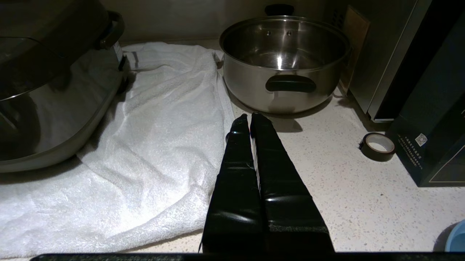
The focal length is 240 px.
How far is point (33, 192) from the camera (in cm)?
35.1
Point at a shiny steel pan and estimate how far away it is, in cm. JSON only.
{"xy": [285, 62], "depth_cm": 55.6}
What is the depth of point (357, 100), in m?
0.454
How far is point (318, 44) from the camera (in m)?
0.527
